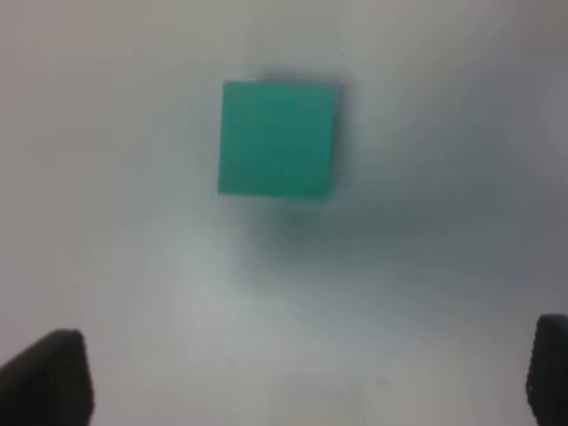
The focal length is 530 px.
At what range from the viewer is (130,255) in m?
0.207

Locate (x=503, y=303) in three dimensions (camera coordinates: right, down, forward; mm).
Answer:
(79, 31, 193)

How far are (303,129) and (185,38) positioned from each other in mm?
58

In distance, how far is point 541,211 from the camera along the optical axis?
7.50 inches

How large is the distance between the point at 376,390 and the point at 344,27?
13.3 centimetres

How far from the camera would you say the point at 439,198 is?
0.194 meters

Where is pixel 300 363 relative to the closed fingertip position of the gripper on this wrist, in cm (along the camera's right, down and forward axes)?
(0.2, 2.4, 8.1)

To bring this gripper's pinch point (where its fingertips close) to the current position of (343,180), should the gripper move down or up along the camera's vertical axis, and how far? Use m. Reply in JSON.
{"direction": "up", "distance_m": 0.044}

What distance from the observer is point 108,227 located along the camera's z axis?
207 millimetres

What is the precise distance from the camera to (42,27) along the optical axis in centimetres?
20.7

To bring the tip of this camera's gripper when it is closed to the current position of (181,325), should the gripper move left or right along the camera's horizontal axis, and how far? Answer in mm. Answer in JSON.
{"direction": "left", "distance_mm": 43}

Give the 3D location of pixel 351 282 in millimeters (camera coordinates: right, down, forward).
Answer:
(26, 25, 198)

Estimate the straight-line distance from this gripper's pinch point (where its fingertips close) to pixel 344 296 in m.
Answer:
0.081

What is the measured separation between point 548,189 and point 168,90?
14.3 centimetres

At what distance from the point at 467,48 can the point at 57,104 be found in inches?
6.07

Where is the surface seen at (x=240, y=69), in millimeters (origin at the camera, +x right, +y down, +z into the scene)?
(-15, -55, 200)

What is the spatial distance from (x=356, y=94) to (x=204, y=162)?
6.2 cm

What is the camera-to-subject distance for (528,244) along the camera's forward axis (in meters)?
0.191

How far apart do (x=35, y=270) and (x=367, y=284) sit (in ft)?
0.423

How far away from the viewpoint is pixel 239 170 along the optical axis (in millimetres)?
191

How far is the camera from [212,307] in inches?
8.02

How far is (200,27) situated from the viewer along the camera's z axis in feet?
0.661
